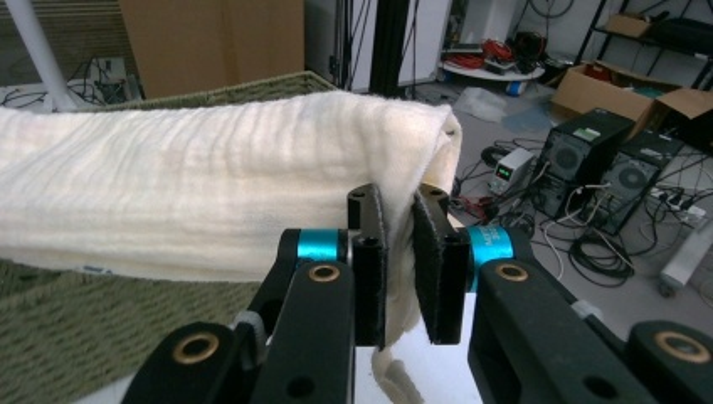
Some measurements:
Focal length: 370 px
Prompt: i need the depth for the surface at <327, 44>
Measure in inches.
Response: roughly 84.8in

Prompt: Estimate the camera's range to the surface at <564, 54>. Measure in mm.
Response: roughly 2778mm

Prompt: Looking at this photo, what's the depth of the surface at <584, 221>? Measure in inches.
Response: roughly 59.6in

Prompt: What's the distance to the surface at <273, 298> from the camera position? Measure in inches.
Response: roughly 2.7in

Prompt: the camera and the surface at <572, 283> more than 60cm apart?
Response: yes

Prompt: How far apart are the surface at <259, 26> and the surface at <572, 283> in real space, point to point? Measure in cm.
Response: roughly 163.4cm

